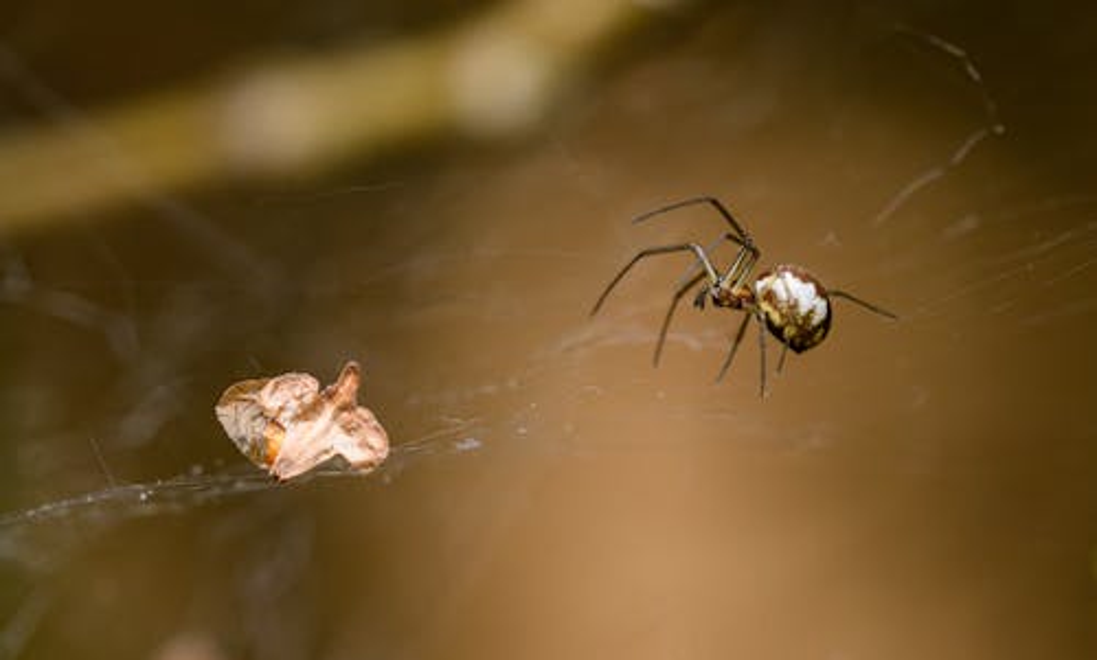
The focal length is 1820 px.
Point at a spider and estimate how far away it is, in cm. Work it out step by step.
Pixel: (749, 294)
Edges: (637, 253), (896, 319)
Span in the image = √((896 − 637)² + (319 − 253)²) = 267 px
Real span ≈ 1.2 cm
Depth = focal length × real span ÷ span in the image = 1820 × 1.2 ÷ 267 = 8.2 cm
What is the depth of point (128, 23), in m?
0.09
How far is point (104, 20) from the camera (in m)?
0.09
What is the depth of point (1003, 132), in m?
0.08
